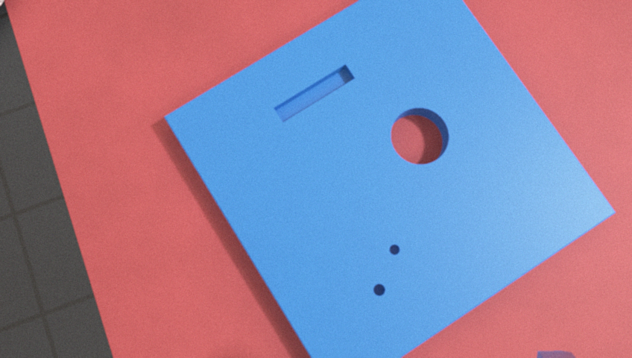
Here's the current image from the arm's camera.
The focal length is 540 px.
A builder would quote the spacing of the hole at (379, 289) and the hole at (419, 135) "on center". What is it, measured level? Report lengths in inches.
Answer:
2.6
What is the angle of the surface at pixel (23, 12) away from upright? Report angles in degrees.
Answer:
90
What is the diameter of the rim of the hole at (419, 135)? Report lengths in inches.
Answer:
1.0
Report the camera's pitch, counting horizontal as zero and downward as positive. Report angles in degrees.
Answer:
81
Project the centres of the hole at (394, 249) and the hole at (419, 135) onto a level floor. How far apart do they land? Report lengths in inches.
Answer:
1.9
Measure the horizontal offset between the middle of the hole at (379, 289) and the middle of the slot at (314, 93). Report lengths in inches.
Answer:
3.4
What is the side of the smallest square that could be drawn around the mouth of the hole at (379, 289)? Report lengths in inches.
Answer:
0.2
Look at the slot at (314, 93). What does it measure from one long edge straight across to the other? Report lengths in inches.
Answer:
0.3
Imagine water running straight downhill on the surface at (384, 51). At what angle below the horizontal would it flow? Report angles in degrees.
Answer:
0
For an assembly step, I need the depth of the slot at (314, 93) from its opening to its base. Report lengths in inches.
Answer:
0.2
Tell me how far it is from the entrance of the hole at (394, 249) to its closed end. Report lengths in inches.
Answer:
0.2
